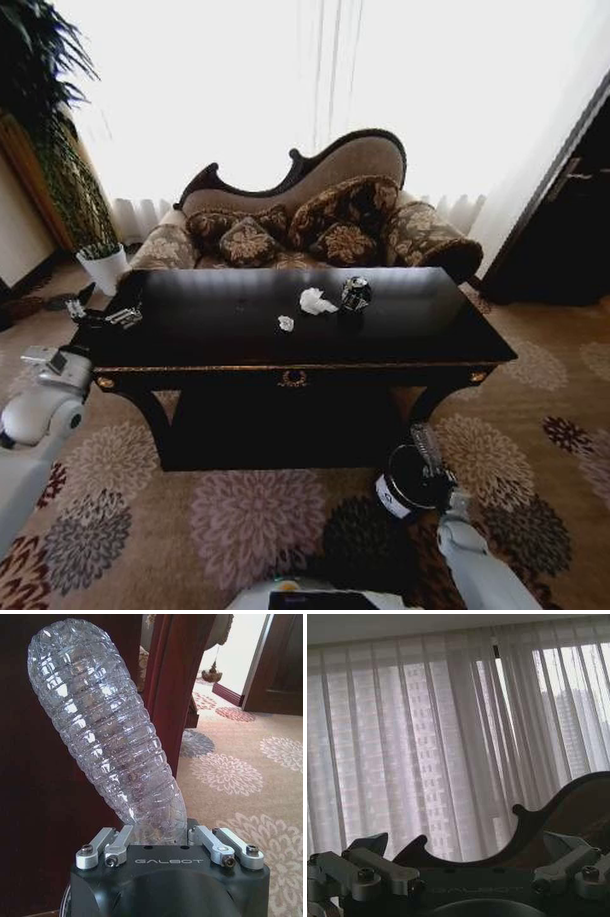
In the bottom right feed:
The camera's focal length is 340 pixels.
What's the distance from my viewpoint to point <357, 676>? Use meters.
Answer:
2.438 meters.
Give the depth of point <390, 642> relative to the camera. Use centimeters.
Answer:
250.0 centimeters.
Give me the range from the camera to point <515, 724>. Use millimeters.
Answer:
2556 millimeters.
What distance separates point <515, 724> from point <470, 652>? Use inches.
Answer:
25.7 inches.
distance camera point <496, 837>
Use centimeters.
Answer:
239.9 centimeters.
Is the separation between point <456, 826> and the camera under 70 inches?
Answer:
No.
